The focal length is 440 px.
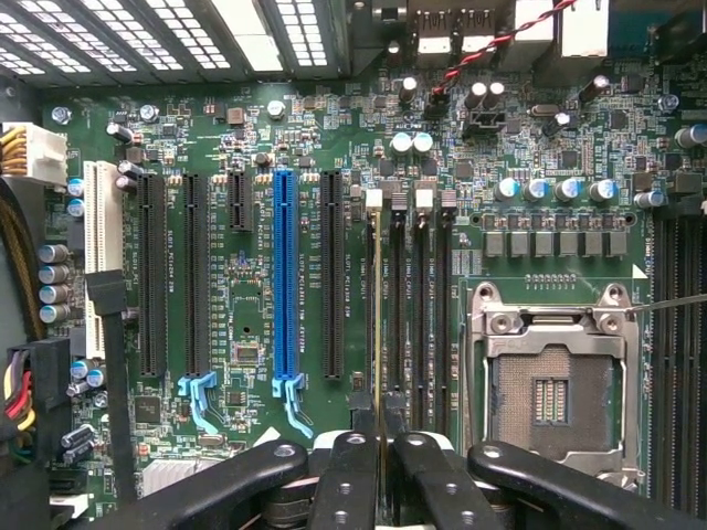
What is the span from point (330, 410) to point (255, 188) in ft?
0.350

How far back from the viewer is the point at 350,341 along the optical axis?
19.7 centimetres

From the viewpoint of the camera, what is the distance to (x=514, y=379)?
0.626 ft

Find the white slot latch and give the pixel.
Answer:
(373, 199)

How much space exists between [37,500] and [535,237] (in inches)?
9.21

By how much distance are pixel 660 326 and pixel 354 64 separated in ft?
0.582

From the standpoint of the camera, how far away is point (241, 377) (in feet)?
0.657

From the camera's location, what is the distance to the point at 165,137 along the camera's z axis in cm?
20.0

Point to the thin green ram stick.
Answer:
[378, 331]

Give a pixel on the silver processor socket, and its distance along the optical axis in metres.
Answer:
(552,381), 0.190 metres

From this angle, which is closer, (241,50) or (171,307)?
(241,50)

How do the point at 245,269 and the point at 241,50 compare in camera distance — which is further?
the point at 245,269

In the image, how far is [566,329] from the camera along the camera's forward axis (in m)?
0.187

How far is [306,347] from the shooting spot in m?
0.198

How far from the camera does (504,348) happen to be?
18.8 centimetres

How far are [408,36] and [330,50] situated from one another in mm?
36

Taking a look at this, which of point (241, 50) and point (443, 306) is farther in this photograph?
point (443, 306)

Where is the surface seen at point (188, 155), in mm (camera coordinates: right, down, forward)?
(-75, -53, 199)

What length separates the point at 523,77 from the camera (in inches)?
7.51

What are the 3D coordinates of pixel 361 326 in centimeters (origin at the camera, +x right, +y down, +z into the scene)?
(0.4, 2.5, 19.7)
